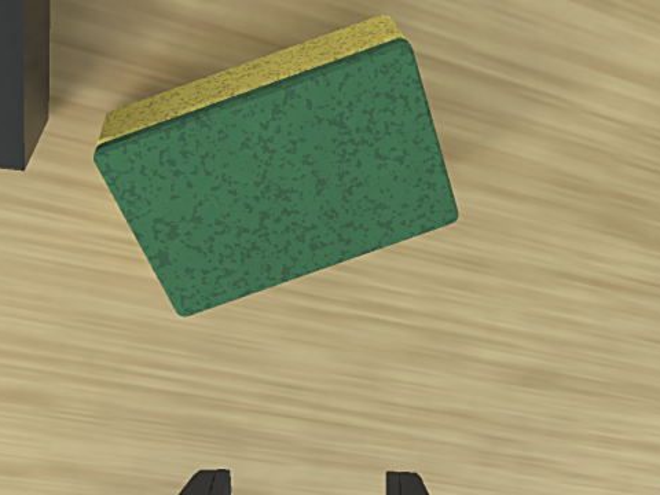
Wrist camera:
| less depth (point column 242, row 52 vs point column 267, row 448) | point column 242, row 52 |
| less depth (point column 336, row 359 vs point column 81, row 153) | point column 81, row 153 |
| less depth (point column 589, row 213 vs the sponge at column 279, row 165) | the sponge at column 279, row 165 |
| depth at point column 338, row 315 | 11 inches |
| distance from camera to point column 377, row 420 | 12 inches |
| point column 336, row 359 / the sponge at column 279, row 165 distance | 4 inches |
